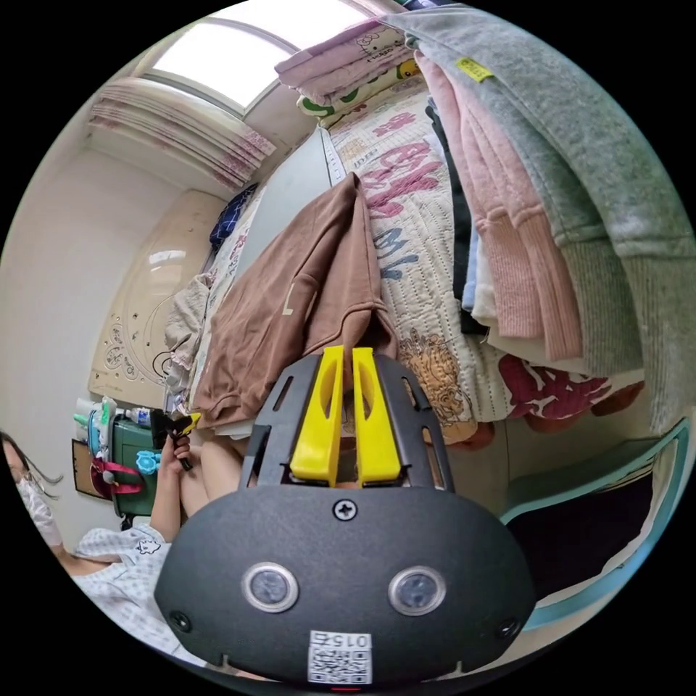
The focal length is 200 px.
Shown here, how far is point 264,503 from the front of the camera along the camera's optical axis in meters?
0.05

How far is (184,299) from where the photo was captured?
1330mm

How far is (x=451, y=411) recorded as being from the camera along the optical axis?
0.25m

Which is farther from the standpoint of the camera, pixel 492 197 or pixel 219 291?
pixel 219 291

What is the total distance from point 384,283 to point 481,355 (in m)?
0.19

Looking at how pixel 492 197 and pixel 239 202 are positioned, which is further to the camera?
pixel 239 202

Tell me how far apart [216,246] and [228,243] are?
69.4cm

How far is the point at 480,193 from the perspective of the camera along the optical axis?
0.13 meters

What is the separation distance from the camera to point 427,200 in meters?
0.31

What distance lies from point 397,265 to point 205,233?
2822 millimetres

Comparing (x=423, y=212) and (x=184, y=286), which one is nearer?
(x=423, y=212)

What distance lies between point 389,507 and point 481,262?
0.23 meters

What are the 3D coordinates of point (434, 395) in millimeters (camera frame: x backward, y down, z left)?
(-257, 54, -117)

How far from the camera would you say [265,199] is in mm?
1111

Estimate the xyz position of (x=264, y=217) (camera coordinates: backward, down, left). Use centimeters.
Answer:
(-89.2, -72.4, 43.9)

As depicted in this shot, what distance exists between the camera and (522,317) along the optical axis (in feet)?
0.43

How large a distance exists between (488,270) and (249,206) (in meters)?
2.24

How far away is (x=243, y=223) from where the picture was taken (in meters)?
1.38

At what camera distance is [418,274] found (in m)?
0.30

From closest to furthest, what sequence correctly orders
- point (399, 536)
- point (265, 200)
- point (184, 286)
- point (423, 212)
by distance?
point (399, 536)
point (423, 212)
point (265, 200)
point (184, 286)

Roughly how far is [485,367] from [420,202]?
12.93 inches

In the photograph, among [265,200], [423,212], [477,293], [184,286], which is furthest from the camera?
[184,286]

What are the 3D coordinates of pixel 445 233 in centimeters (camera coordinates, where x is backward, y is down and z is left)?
(-27.2, -19.4, -15.7)
